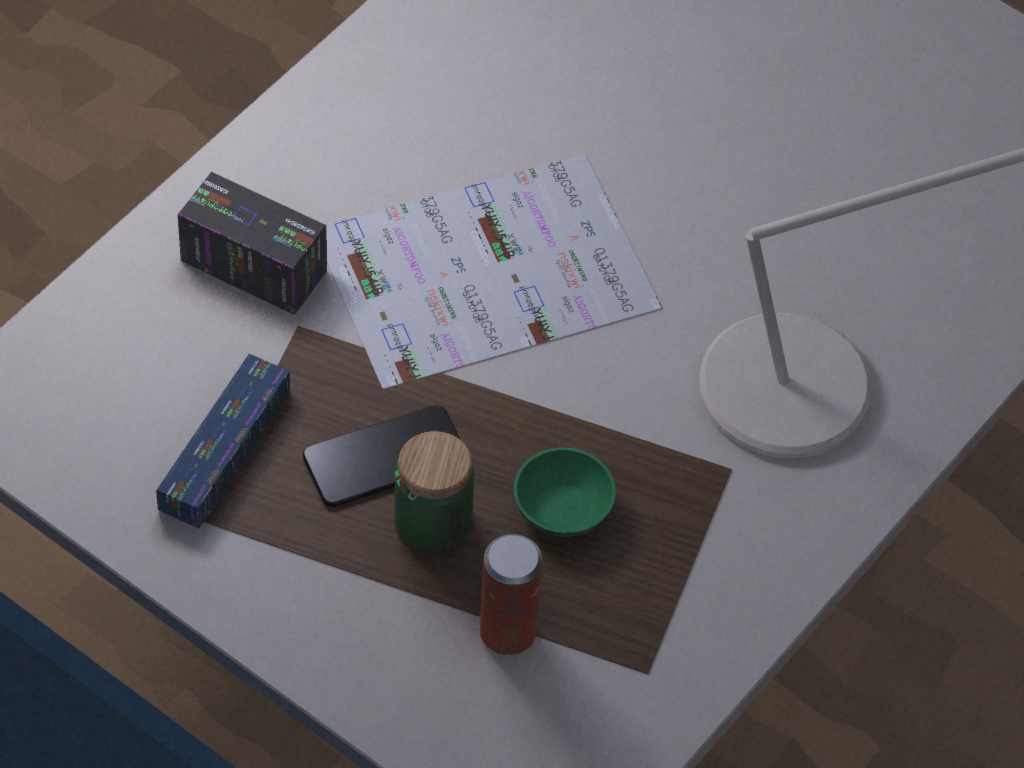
Determine whether the box at pixel 252,243 or point 155,173 is closer to the camera. Answer: box at pixel 252,243
Determine whether the phone at pixel 368,455 or point 158,173 is closer to the camera. Answer: phone at pixel 368,455
I want to know how far the phone at pixel 368,455 is from the box at pixel 252,243. In m, please. Leave out the unit. Answer: 0.24
Give me the depth of point 614,655. In m, please. Leave out the unit. Answer: 3.11
What depth would a depth sensor at the camera report for point 757,396? In m, please. Leave out the unit. Answer: 3.26
Distance between point 598,517 and point 158,173 please
In m, please. Leave out the unit. Answer: 1.21
